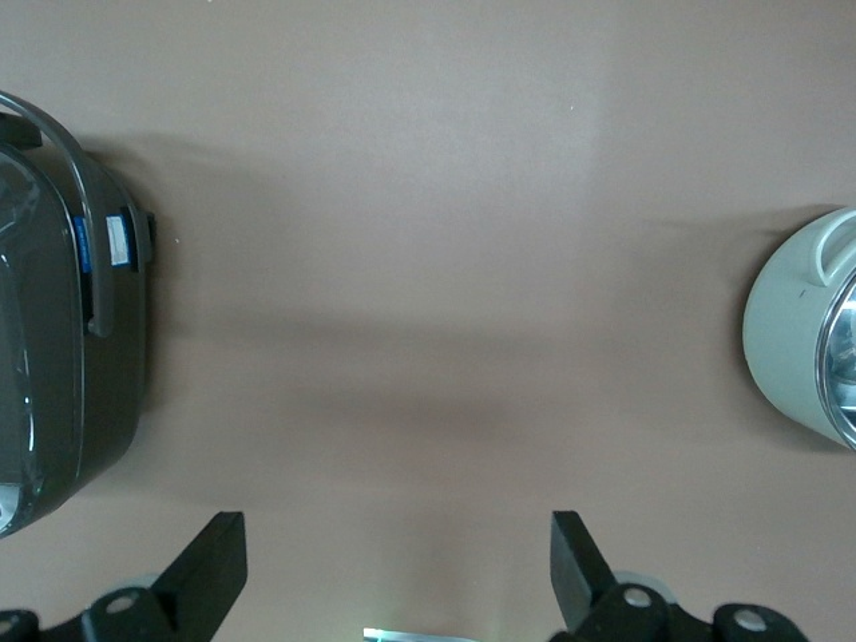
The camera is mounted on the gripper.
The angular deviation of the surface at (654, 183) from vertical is 90 degrees.
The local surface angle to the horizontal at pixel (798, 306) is 89 degrees.
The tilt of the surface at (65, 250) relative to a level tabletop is 50 degrees.
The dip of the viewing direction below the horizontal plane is 78 degrees.
